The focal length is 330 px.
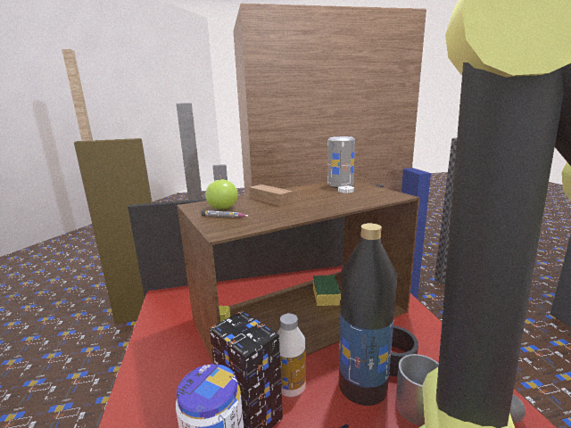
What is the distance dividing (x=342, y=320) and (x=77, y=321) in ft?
6.260

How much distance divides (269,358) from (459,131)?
39.2 cm

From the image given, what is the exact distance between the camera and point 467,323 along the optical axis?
33.7cm

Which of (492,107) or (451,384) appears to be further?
(451,384)

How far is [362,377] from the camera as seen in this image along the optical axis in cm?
54.3

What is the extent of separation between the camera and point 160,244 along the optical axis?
35.86 inches

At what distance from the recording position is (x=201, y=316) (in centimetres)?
69.1

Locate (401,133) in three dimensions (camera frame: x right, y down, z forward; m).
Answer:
(0.612, -0.424, 1.717)

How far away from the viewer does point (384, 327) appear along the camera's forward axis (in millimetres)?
516

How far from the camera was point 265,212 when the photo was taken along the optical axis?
0.647 metres

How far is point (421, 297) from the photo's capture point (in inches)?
78.96

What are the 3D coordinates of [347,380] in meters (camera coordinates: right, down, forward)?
(0.107, 0.287, 0.564)

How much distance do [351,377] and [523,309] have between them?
32.2 cm

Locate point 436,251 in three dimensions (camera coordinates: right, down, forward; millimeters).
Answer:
(1209, 303, 2613)

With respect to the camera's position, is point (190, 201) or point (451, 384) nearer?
point (451, 384)

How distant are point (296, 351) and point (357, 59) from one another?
4.700 ft

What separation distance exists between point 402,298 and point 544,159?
59.6 centimetres

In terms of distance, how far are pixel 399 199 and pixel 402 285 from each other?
0.231 m

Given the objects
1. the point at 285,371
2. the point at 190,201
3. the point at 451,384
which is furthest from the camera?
the point at 190,201

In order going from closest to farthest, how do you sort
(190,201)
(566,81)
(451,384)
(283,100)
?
(566,81) < (451,384) < (190,201) < (283,100)

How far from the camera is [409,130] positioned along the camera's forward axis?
1722 millimetres

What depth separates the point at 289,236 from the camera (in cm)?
98.6
